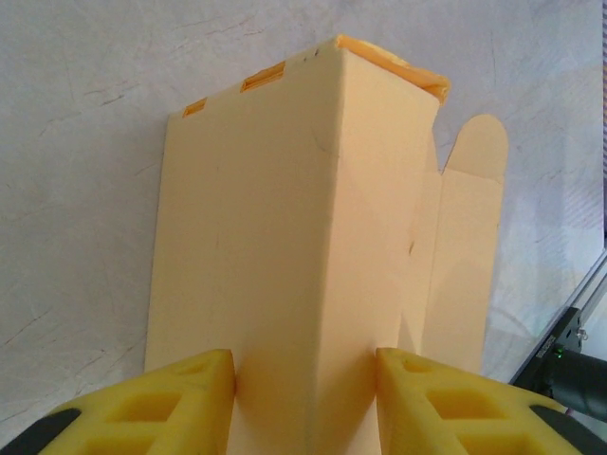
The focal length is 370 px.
**Question:** Next, the distance between pixel x=344, y=306 and the paper box at x=285, y=238. [centimeters]
**Answer:** Roughly 2.0 cm.

**Question:** Next, the distance between pixel x=417, y=369 and pixel x=124, y=258. [centimeters]
**Answer:** Roughly 11.6 cm.

**Question:** Next, the distance between pixel x=584, y=139 and pixel x=420, y=156. [centimeters]
**Answer:** Roughly 50.4 cm.

**Question:** Next, the distance between pixel x=428, y=290 and pixel x=175, y=104. [centimeters]
**Answer:** Roughly 20.6 cm.

**Question:** Quick one: how much further out is pixel x=584, y=139 than pixel x=420, y=156? [centimeters]
**Answer:** Estimated 37.0 cm.

**Question:** Which is closer to the camera if you compare the paper box at x=285, y=238 and pixel x=428, y=290?
**Answer:** That's the paper box at x=285, y=238.

**Question:** Hey, which is nearer the camera, pixel x=175, y=104 or pixel x=417, y=369?
**Answer:** Pixel x=417, y=369 is nearer the lens.

**Question:** Estimate the camera's range to pixel x=344, y=306. [centimeters]
**Answer:** Maybe 8.0 cm.

